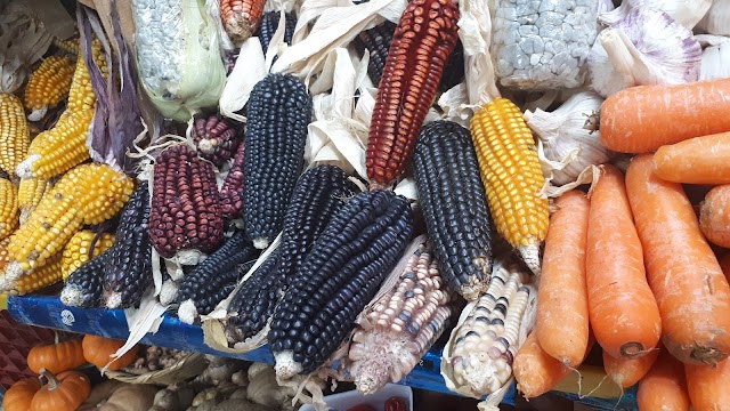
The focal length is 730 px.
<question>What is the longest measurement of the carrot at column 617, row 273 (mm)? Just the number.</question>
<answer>148</answer>
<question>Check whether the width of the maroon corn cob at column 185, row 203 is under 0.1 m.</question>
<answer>yes</answer>
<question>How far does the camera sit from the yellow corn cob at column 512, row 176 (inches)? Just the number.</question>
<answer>25.9</answer>
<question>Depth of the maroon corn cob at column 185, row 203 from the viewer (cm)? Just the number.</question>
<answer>76.4</answer>
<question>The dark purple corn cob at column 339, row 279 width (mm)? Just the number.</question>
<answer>65</answer>
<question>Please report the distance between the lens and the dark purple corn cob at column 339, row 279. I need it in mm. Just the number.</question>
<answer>626</answer>
